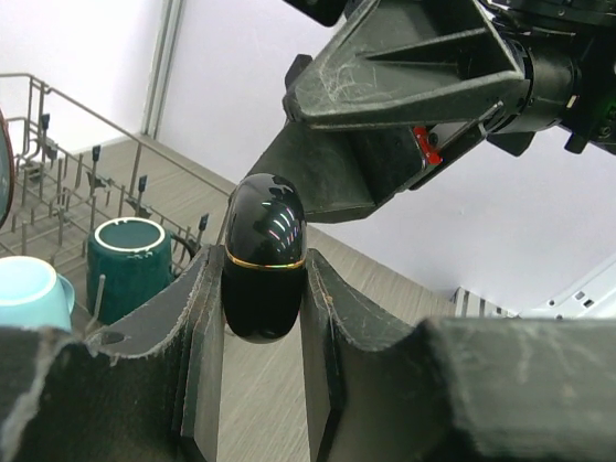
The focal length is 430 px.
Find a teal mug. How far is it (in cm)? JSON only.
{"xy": [128, 247], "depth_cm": 40.8}
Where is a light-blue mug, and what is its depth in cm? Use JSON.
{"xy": [20, 291], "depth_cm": 31.0}
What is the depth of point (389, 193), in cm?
21.0
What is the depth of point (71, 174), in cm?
70.9
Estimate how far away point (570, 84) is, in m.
0.23
